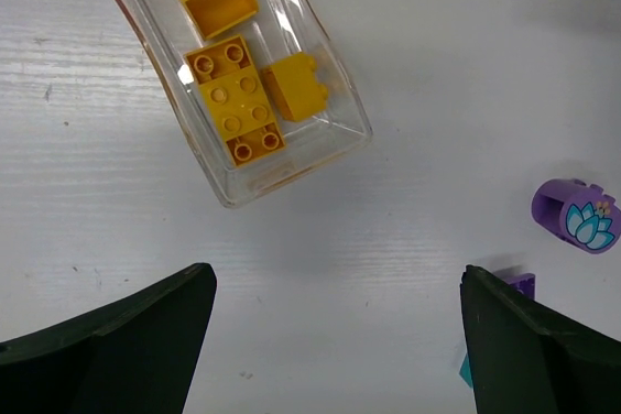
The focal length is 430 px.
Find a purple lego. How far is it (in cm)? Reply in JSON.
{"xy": [572, 209], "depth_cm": 30.0}
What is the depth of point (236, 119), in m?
0.228
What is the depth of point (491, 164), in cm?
30.8
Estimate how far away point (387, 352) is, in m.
0.335
